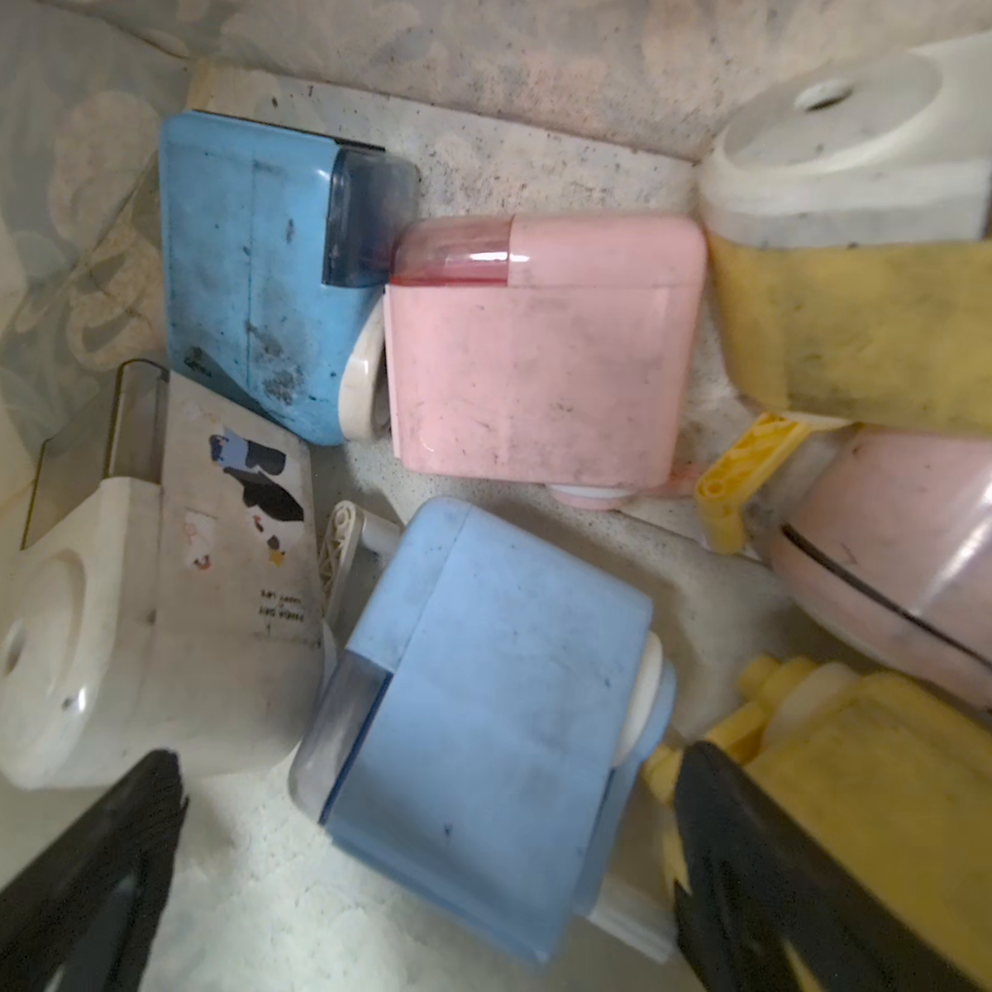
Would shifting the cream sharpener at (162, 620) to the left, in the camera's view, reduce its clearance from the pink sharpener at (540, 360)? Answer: No
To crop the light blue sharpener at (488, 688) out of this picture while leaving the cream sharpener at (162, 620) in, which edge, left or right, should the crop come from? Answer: Right
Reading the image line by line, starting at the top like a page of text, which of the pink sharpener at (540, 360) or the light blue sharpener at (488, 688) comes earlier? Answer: The pink sharpener
